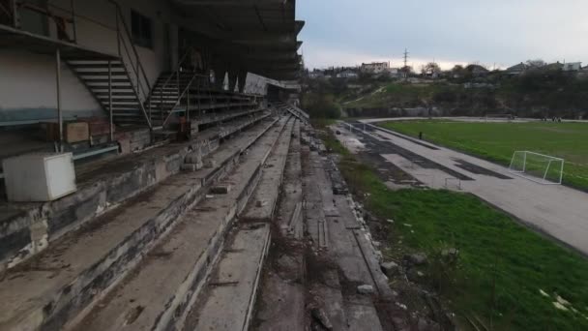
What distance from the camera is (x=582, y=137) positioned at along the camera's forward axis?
131 ft

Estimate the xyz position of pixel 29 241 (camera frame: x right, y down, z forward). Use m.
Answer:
(-1.85, 0.53, 2.48)

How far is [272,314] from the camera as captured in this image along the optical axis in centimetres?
317

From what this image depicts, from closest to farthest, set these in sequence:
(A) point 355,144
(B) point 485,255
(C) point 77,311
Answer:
(C) point 77,311 → (B) point 485,255 → (A) point 355,144

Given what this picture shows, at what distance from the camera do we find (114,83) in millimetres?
6785

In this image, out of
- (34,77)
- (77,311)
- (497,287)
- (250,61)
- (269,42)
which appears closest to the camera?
(77,311)

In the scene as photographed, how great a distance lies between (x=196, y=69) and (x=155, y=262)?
9.56 metres

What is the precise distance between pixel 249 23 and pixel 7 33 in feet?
27.7

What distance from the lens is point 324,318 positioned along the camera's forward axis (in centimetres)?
350

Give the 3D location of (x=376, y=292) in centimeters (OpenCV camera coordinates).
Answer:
(106, 163, 456)

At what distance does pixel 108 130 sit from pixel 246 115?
13.7 meters

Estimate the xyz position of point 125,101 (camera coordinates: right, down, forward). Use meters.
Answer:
(-3.22, -1.23, 6.77)

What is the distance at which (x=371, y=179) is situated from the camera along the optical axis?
16.2 m

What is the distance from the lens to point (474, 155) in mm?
26125

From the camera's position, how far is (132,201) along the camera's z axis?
3824mm

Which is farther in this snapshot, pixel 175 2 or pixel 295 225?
pixel 175 2

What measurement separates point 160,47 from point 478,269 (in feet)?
30.1

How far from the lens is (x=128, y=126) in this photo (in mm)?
6523

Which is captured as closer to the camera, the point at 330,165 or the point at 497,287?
the point at 497,287

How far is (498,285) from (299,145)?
10257mm

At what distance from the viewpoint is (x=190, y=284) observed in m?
2.80

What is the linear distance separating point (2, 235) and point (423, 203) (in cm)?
1220
